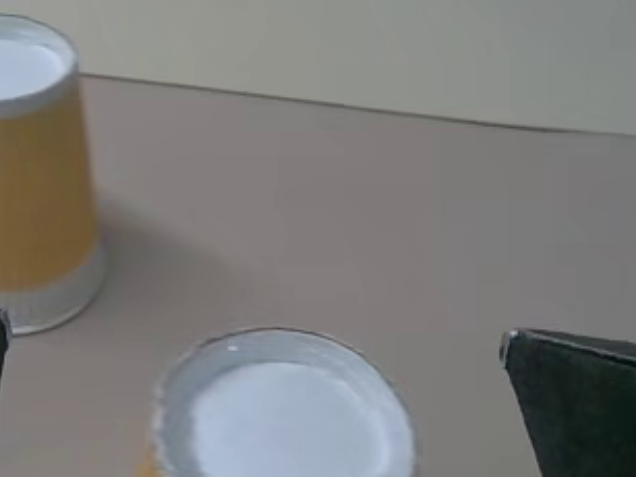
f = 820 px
(1) Need the closer of the spot at (125, 293) and the spot at (214, 98) to the camera.
Solution: The spot at (125, 293).
(2) Along the viewing direction, how far away is the spot at (543, 307)?
Solution: 346mm.
(3) quick q: the spot at (52, 337) farther from cam than the spot at (315, 424)? Return a boolean.
Solution: True
(4) How far back from the lens is the spot at (545, 357)?
Solution: 99mm.
(5) What distance separates the spot at (158, 249) from the camera?
Solution: 321mm.
